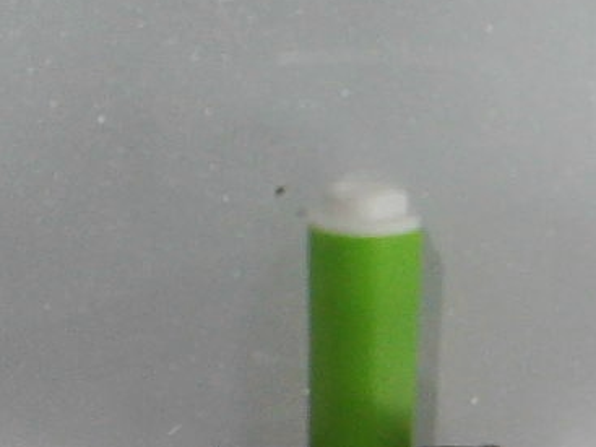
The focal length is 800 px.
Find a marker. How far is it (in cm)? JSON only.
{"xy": [362, 234], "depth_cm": 9.7}
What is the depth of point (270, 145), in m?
0.115
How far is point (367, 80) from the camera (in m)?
0.112
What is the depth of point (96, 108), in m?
0.115
